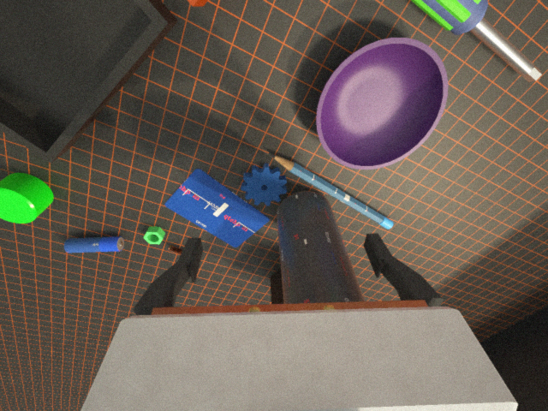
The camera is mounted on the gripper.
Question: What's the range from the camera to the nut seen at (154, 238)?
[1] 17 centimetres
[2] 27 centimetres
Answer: 2

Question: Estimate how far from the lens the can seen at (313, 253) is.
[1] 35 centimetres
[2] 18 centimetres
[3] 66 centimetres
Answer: 2

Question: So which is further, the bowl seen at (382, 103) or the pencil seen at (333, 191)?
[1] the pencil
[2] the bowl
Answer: 1

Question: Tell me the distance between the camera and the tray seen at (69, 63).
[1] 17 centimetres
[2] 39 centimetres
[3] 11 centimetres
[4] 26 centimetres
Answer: 1

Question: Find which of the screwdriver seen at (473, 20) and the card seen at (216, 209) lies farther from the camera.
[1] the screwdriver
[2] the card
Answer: 2

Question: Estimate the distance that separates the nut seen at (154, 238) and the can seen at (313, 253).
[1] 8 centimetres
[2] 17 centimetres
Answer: 2

